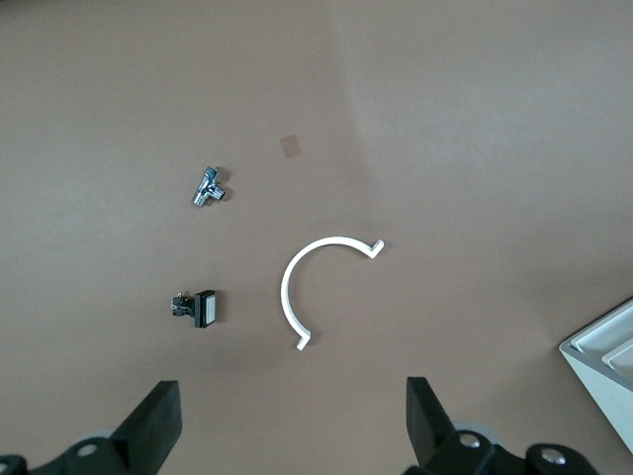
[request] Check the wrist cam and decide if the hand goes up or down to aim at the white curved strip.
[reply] up
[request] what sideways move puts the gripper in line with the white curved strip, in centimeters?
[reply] 8.5 to the right
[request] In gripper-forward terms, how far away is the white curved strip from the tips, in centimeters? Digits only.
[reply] 38.4
